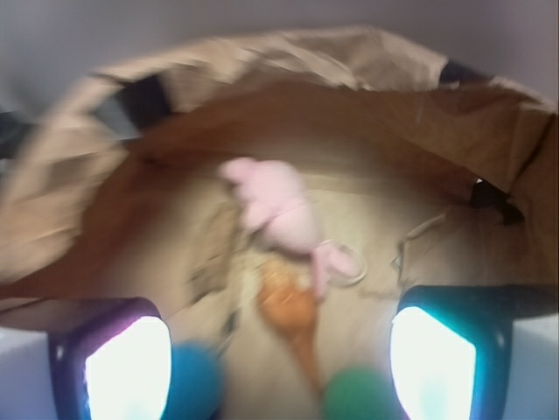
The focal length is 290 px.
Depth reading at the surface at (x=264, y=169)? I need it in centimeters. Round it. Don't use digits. nineteen centimetres
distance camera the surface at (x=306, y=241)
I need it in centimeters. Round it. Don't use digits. eighteen centimetres
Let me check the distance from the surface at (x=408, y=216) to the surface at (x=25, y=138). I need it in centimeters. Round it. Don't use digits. thirty-three centimetres
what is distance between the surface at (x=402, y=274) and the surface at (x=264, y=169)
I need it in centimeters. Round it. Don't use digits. eleven centimetres
